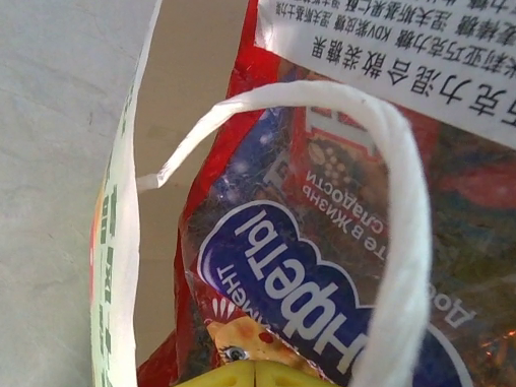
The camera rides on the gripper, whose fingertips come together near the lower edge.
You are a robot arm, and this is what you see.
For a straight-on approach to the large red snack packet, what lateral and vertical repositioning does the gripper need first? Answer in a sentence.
Aiming the tool tip at the large red snack packet without moving forward requires 0.7 cm right and 2.5 cm up.
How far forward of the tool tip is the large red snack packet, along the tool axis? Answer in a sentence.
The gripper's remaining advance to be level with the large red snack packet is 2.4 cm.
